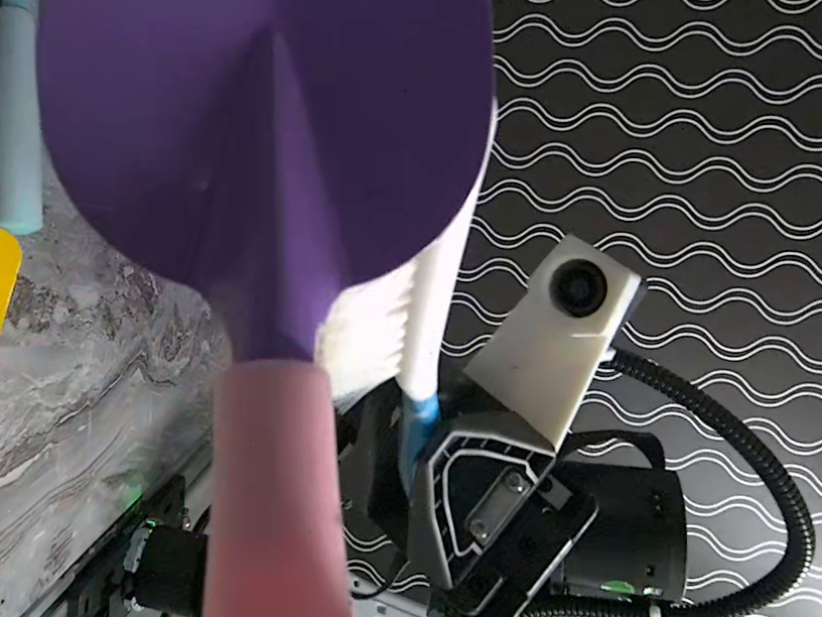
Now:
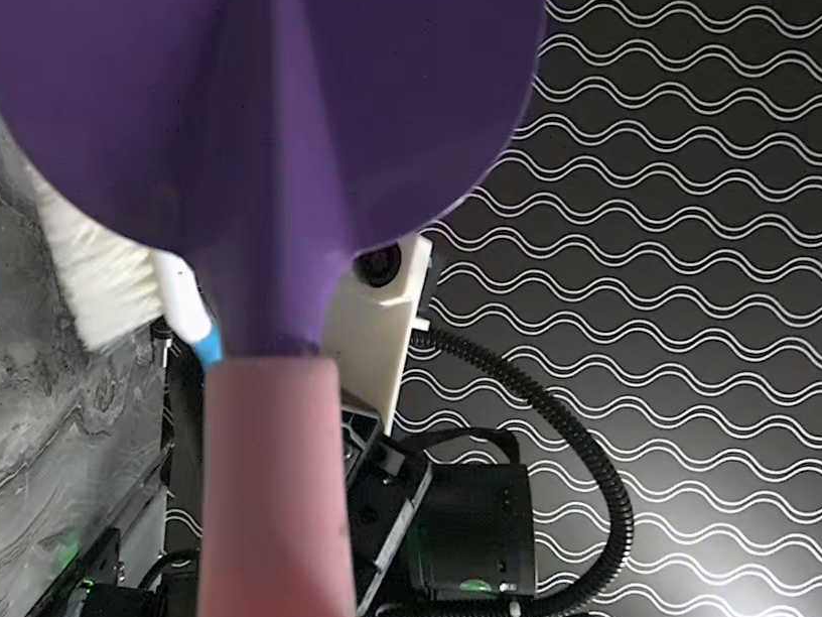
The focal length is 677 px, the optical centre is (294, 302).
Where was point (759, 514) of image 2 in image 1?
out of view
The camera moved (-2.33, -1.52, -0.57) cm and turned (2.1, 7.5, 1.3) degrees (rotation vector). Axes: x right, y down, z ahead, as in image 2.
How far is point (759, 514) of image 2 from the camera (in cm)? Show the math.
In image 1: out of view, so can't triangulate
Depth: about 78.2 cm
